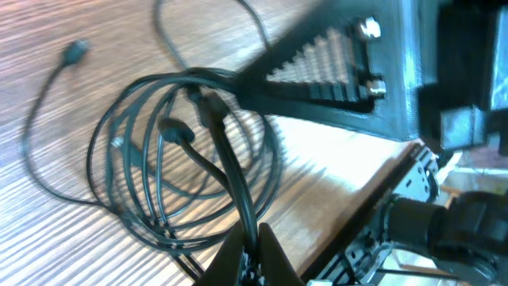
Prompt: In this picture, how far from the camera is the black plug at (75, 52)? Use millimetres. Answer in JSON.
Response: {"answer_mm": 197}

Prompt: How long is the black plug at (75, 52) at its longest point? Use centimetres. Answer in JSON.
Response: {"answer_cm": 2.5}

